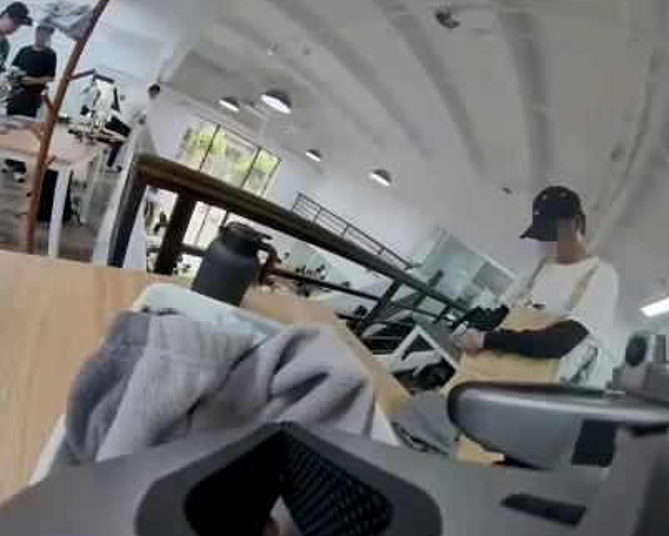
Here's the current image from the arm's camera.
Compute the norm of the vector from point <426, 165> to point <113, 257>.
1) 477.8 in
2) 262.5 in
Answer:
2
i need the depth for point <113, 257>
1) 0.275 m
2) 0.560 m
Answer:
2
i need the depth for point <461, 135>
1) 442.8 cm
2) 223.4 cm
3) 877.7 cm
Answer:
1
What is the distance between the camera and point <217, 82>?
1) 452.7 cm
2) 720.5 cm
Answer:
1
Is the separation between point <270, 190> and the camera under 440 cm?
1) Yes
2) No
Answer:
2
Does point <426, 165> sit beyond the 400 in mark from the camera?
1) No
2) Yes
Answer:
1
